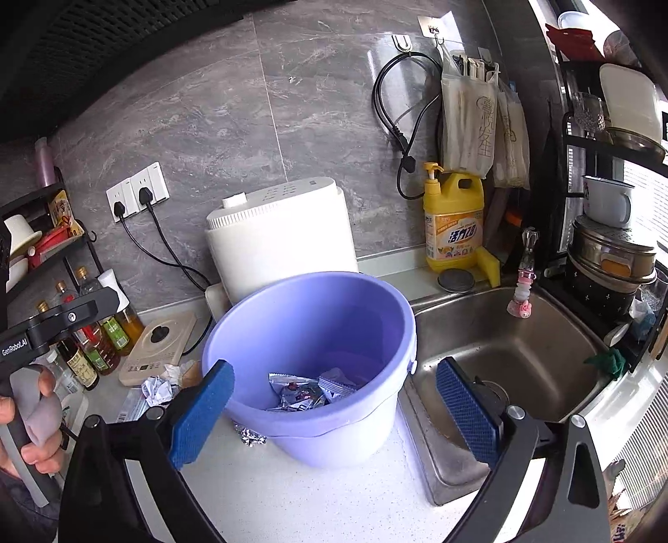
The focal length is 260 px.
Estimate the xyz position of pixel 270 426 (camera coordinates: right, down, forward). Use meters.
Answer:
(-0.041, 0.091, 0.145)

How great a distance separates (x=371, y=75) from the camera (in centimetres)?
38.4

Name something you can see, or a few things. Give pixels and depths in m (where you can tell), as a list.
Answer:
- dish rack [612, 151]
- steel sink [501, 359]: 0.479 m
- white crumpled wad [157, 389]: 0.326 m
- foil ball [249, 437]: 0.290 m

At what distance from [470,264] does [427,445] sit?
0.421 metres

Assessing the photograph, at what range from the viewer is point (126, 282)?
52.1cm

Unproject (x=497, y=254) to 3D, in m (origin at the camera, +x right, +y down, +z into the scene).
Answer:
(0.418, -0.082, 0.557)

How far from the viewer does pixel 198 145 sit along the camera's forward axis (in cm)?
41.0

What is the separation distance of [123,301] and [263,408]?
50.4 centimetres

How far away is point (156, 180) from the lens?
0.415 meters

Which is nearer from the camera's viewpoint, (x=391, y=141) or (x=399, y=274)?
(x=391, y=141)

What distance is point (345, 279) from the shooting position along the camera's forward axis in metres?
0.289

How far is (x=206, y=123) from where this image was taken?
1.282 feet

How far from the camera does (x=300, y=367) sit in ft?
1.124

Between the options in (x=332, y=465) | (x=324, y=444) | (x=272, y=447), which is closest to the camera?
(x=324, y=444)

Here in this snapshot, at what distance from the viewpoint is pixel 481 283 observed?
48.2 cm

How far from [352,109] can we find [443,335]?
500 mm

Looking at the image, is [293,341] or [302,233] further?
[293,341]

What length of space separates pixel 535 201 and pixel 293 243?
536 mm
